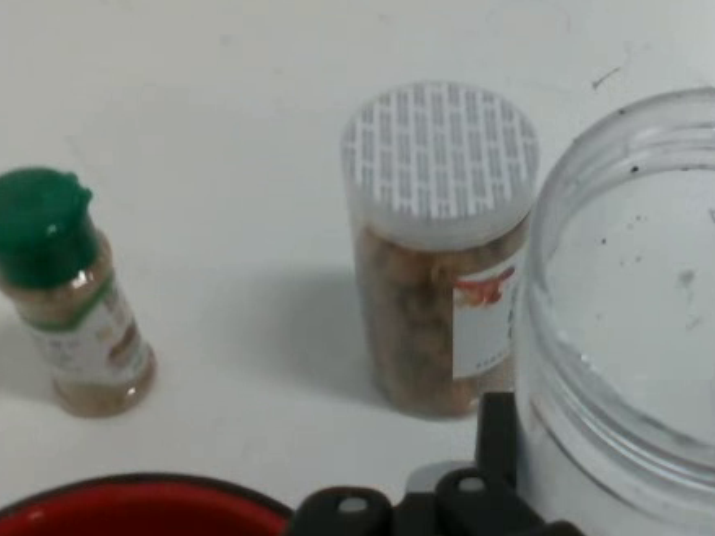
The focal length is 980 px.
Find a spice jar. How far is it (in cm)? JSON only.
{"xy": [440, 155], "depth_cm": 31.5}
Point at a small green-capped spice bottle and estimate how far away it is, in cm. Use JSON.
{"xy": [52, 261], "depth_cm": 32.2}
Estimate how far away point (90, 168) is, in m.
0.469
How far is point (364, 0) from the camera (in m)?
0.556
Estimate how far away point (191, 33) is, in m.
0.533
